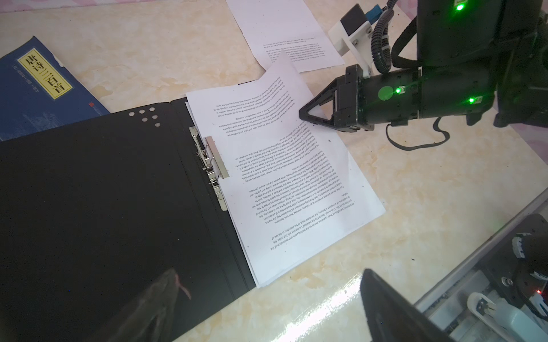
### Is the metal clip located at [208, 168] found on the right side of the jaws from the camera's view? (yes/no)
no

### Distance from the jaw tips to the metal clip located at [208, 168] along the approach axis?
It's 0.205 metres.

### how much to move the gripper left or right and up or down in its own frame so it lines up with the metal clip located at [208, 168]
Move 0.088 metres to the left and 0.041 metres down.

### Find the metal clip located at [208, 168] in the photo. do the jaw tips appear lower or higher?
In the photo, the jaw tips appear lower than the metal clip located at [208, 168].

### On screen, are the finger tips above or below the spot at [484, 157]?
In the 2D image, the finger tips are below the spot at [484, 157].

